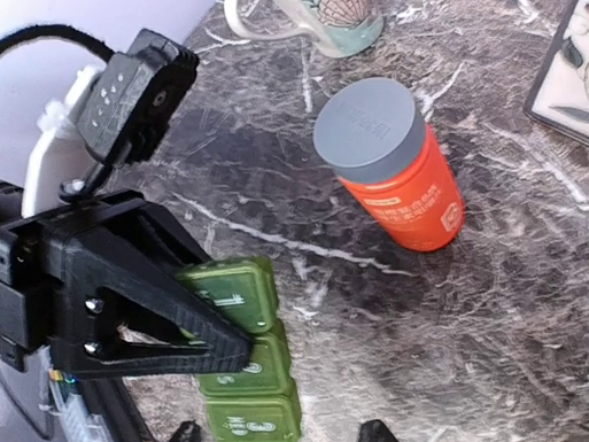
### Depth reading at the surface at (185, 110)? [inches] Roughly is fine. Use a full sentence.
The surface at (185, 110) sits 19 in from the camera.

### The surface at (209, 179) — depth? [inches] Roughly is fine. Use a full sentence.
The range from the camera to the surface at (209, 179) is 16 in.

### Now find how far the surface at (483, 439) is from the surface at (396, 124). [inches] Roughly is fine. Use a full sentence.
The actual distance between the surface at (396, 124) and the surface at (483, 439) is close to 7 in.

### Work out whether the surface at (425, 307) or the surface at (234, 378) is the more distant one. Use a full sentence.
For the surface at (425, 307) versus the surface at (234, 378), the deeper object is the surface at (425, 307).

### Depth to the surface at (480, 247), please. [inches] Roughly is fine. Use a full sentence.
The surface at (480, 247) is at a depth of 9 in.

### Any idea how far the surface at (480, 247) is from the surface at (209, 179)? [inches] Roughly is fine. Use a full sentence.
The distance from the surface at (480, 247) to the surface at (209, 179) is 11 in.

